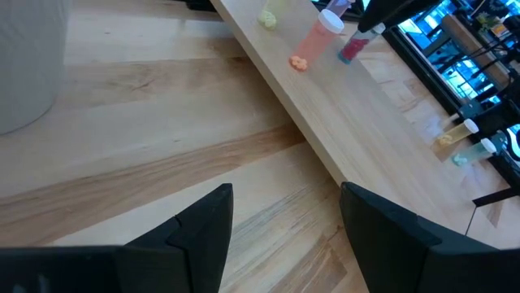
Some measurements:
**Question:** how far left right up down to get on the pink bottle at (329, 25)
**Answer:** Right by 0.053m, up by 0.081m

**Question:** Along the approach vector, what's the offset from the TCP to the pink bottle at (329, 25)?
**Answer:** 0.179m

